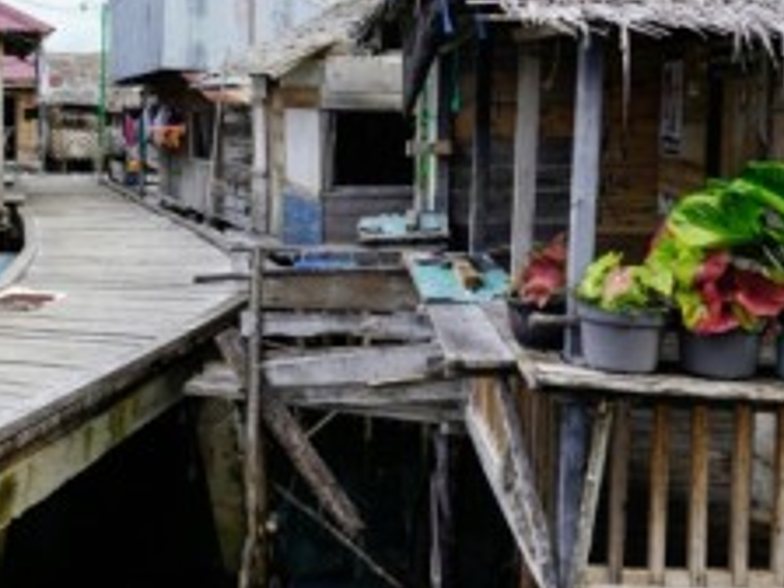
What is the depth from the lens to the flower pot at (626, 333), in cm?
446.5
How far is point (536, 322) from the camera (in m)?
5.000
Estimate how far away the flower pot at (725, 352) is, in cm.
442.2
